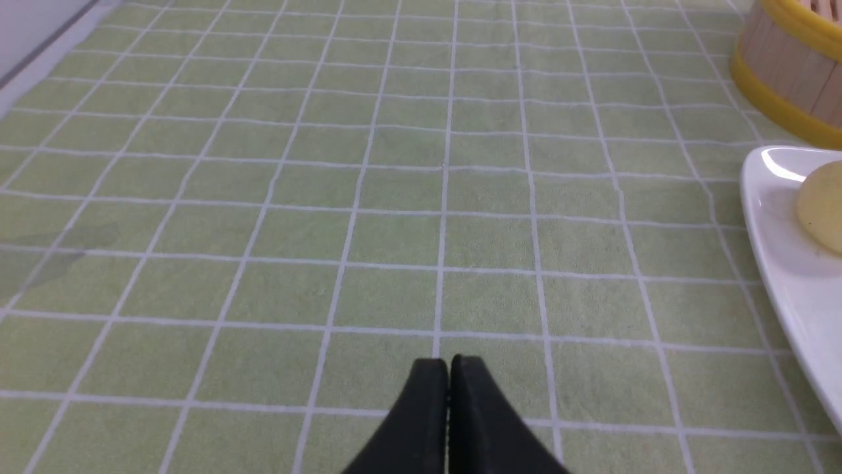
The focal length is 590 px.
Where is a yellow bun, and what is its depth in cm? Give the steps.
Position in the image: (819, 193)
Edge pixels: (818, 168), (818, 241)
Apparent size = 241 - 168 = 73 px
Actual size ~ 3.5 cm
Depth = focal length * actual size / apparent size = 590 * 3.5 / 73 = 28.3 cm
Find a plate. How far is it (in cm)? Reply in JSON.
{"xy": [799, 265], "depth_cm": 27.9}
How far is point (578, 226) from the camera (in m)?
0.306
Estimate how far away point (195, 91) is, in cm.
39.6
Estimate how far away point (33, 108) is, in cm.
37.9
